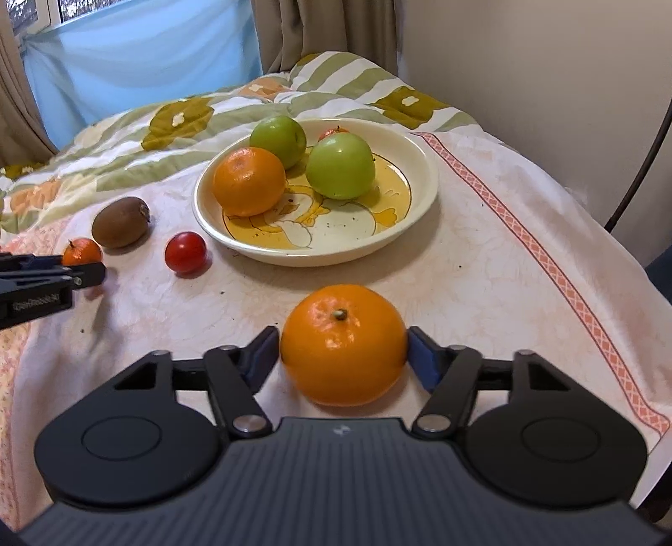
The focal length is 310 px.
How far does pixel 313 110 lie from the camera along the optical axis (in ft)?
2.55

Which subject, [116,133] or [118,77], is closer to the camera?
[116,133]

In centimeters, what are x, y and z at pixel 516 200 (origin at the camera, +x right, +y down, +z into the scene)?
(16.8, -5.5, 26.2)

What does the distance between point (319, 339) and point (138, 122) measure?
111.1 centimetres

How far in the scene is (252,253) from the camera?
183mm

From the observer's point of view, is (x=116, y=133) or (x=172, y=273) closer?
(x=172, y=273)

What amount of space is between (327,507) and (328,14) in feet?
4.49

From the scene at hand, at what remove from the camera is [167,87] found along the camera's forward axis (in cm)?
112.9

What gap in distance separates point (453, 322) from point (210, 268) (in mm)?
174

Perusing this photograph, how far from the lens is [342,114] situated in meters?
0.75

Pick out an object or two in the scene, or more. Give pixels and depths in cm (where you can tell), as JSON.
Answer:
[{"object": "cream bowl", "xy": [420, 202]}, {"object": "large orange", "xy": [343, 345], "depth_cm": 11.4}, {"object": "small mandarin", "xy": [332, 132]}, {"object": "red tomato", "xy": [186, 252], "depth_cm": 20.6}]

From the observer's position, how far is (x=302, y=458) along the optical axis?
0.05 metres

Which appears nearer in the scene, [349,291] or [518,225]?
[349,291]

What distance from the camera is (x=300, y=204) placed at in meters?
0.26

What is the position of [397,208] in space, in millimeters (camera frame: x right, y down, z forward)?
(46, -41, 248)

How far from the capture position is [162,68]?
3.492 feet

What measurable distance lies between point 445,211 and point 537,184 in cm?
9.7

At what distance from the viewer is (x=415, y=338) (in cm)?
12.1
